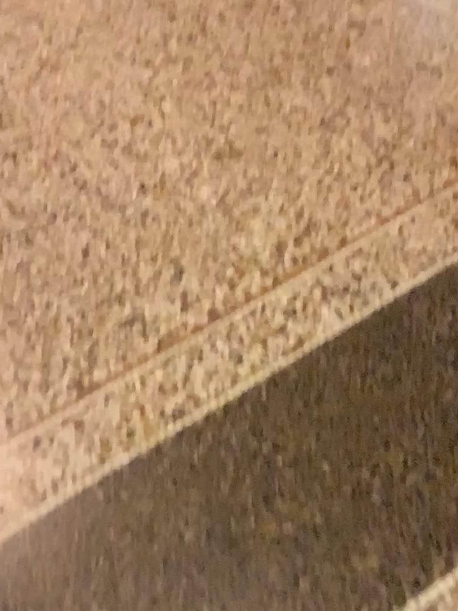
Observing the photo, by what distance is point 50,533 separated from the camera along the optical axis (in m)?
1.58

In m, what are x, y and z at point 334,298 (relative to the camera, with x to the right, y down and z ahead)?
(0.21, -0.01, 1.92)

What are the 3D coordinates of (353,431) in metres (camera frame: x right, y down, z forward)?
(0.21, 0.21, 1.65)

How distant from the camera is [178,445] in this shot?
66.4 inches

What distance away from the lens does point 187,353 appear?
186 cm

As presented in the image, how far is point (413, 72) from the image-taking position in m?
2.55

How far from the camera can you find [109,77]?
109 inches

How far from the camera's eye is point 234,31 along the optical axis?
9.48 ft

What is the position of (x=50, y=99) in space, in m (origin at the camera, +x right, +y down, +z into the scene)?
(-0.50, -0.57, 2.72)

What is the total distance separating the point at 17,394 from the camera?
1.84m

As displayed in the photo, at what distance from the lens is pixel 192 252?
210 centimetres

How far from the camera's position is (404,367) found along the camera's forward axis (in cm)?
175
